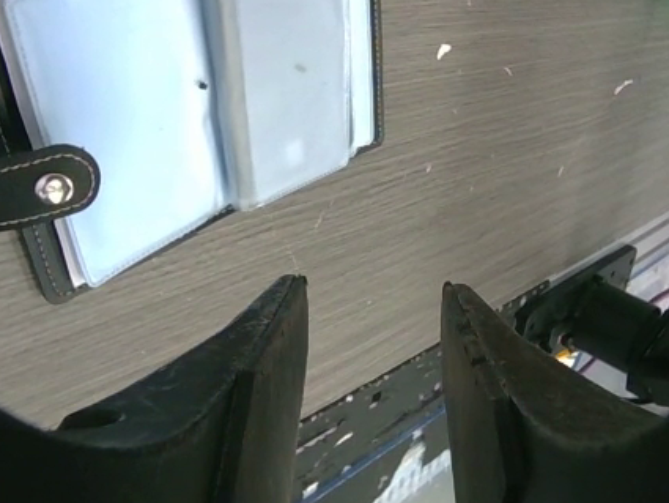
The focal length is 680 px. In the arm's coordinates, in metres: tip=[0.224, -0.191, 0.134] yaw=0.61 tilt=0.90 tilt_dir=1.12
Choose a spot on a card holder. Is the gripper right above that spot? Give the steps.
Card holder: at (173, 100)
Going straight down, the gripper lands at: (120, 156)
Error right in the image ≈ 0.022 m
Error up in the image ≈ 0.013 m
Image right, in the arm's axes = (cos(yaw), sin(yaw)) = (cos(0.61), sin(0.61)) = (0.820, 0.573)
Image up, in the arm's axes = (-sin(yaw), cos(yaw)) = (-0.573, 0.820)
Move = error right × image right + error up × image up = 0.022 × (0.820, 0.573) + 0.013 × (-0.573, 0.820) = (0.011, 0.023) m
New position = tip + move = (0.224, -0.191) + (0.011, 0.023) = (0.235, -0.168) m
Distance to move = √(0.011² + 0.023²) = 0.025 m
Lined up (within 0.02 m)? 0.025 ≥ 0.02, so no
